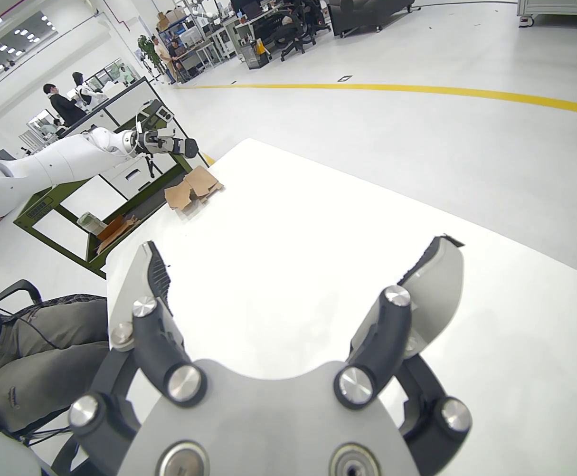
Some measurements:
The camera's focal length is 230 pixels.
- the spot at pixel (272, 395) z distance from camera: 5.7 cm
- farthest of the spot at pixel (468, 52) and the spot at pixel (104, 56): the spot at pixel (104, 56)
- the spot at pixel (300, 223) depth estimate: 43.4 cm
